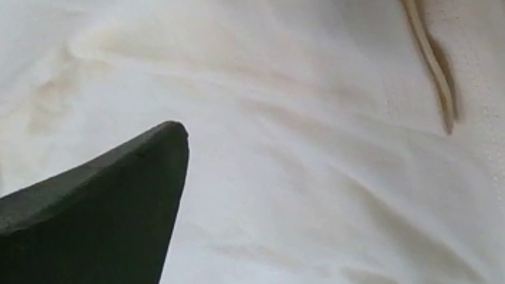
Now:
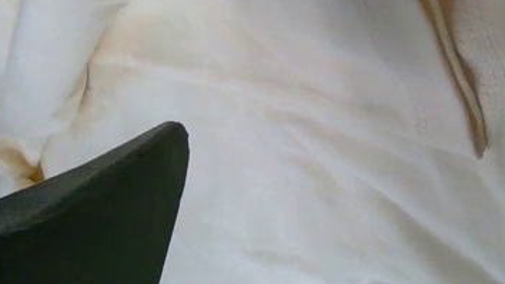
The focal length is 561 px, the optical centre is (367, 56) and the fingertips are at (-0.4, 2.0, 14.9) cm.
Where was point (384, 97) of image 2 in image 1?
[356, 80]
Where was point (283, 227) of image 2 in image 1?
[252, 219]
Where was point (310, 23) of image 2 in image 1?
[283, 11]
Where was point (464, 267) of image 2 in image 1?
[433, 249]
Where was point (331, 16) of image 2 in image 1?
[306, 1]
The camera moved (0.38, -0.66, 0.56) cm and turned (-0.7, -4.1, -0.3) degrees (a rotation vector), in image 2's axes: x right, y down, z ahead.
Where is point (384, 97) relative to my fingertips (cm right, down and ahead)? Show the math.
Match in image 1: (356, 80)
Lens distortion: small
Corrected for the turn = (356, 80) rotated by (0.7, 4.1, 0.3) degrees = (396, 73)
Parallax in y = 73 − 97 = -24 px
Pixels from centre = 73 − 56 = 17 px
Depth = (focal length × move down − pixels from centre × move ahead) / parallax = (561 × (-0.66) − 17 × 0.56) / (-24) = (-370.26 − 9.52) / (-24) = -379.78 / (-24) = 15.8 cm
Right of the camera = (x − centre x) × depth / focal length = (384 − 367) × 15.8 / 561 = 0.5 cm
Down from the camera = (y − centre y) × depth / focal length = (97 − 56) × 15.8 / 561 = 1.2 cm
Offset = (right, down, depth) − fingertips = (0.5, 1.2, 15.8) − (-0.4, 2.0, 14.9) = (0.9, -0.8, 0.9) cm
Between the fingers? maybe
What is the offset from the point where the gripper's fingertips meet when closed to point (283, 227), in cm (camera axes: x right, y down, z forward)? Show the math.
Match in image 1: (252, 219)
Lens distortion: small
Corrected for the turn = (252, 219) rotated by (0.7, 4.1, 0.3) degrees = (293, 209)
Parallax in y = 209 − 227 = -18 px
Pixels from centre = 209 − 56 = 153 px
Depth = (focal length × move down − pixels from centre × move ahead) / parallax = (561 × (-0.66) − 153 × 0.56) / (-18) = (-370.26 − 85.68) / (-18) = -455.94 / (-18) = 25.3 cm
Right of the camera = (x − centre x) × depth / focal length = (283 − 367) × 25.3 / 561 = -3.8 cm
Down from the camera = (y − centre y) × depth / focal length = (227 − 56) × 25.3 / 561 = 7.7 cm
Offset = (right, down, depth) − fingertips = (-3.8, 7.7, 25.3) − (-0.4, 2.0, 14.9) = (-3.4, 5.7, 10.4) cm
Between the fingers? no
